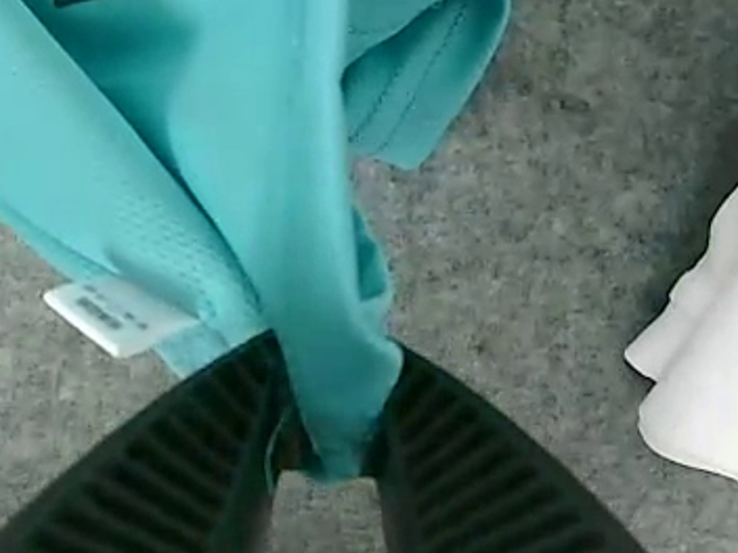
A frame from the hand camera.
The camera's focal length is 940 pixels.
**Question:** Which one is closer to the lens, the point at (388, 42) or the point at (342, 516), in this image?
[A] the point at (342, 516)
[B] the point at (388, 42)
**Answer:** B

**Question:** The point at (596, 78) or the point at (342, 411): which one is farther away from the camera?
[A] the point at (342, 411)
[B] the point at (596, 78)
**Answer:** B

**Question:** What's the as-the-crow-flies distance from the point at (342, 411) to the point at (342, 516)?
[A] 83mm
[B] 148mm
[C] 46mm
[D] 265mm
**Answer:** B

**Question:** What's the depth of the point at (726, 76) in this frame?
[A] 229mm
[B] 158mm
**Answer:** A

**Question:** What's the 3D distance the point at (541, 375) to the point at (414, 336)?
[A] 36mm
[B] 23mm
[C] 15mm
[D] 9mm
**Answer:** A

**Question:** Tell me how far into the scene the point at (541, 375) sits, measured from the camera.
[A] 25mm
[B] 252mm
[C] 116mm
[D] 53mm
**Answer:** B

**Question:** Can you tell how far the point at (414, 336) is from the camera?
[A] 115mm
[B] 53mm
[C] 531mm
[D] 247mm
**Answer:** D

